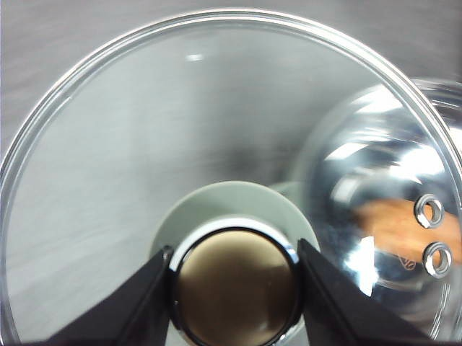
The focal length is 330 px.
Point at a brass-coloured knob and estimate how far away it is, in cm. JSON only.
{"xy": [236, 291], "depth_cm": 9.3}
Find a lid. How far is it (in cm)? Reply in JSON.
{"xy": [198, 100], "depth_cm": 45.0}
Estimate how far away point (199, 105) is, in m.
0.448
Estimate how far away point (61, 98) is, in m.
0.155
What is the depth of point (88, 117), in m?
0.448
